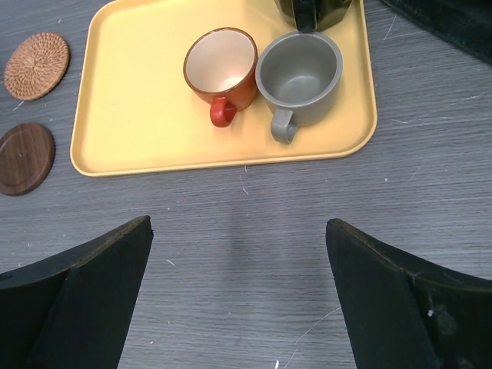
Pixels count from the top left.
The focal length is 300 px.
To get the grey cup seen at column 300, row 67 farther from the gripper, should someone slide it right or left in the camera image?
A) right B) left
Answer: A)
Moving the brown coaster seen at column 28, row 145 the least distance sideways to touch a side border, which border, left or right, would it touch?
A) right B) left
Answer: B)
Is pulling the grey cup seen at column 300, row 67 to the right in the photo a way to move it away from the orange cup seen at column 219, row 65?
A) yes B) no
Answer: A)
